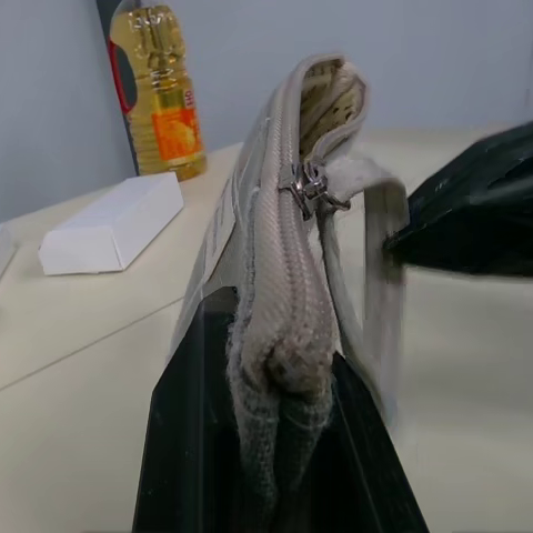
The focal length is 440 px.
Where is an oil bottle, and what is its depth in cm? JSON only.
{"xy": [162, 117], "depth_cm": 57.4}
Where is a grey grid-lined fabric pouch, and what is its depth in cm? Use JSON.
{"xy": [293, 172], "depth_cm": 8.7}
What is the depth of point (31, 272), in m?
0.41
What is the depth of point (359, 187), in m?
0.09
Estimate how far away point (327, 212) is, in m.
0.09
